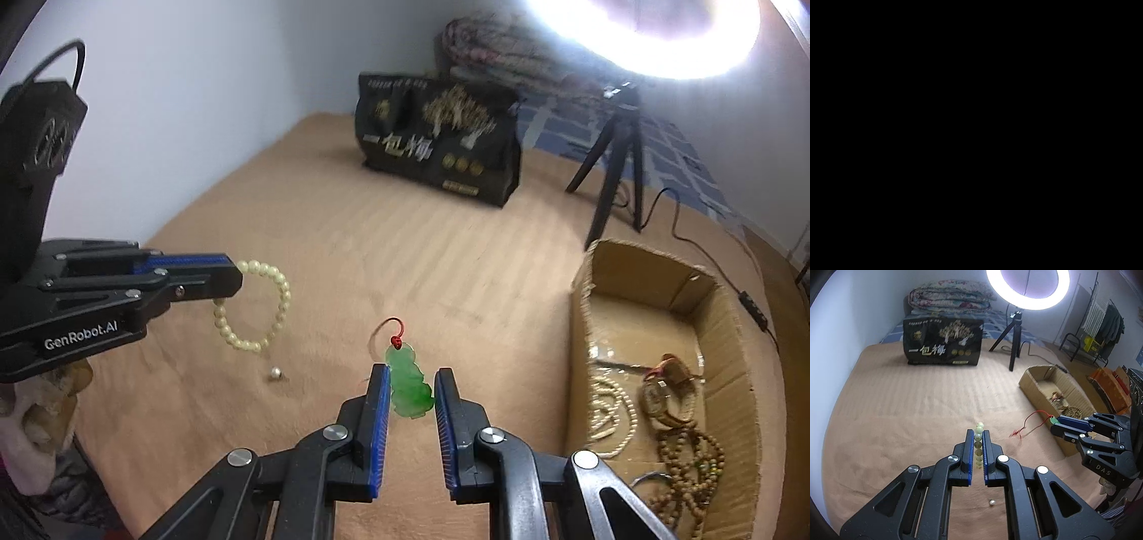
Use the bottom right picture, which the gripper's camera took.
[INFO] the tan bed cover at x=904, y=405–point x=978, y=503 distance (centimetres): 26
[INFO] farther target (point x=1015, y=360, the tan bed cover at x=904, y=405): point x=1015, y=360
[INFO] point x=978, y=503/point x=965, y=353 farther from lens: point x=965, y=353
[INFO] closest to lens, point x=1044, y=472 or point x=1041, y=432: point x=1044, y=472
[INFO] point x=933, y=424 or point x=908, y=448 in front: point x=908, y=448
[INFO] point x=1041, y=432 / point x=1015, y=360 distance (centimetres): 31
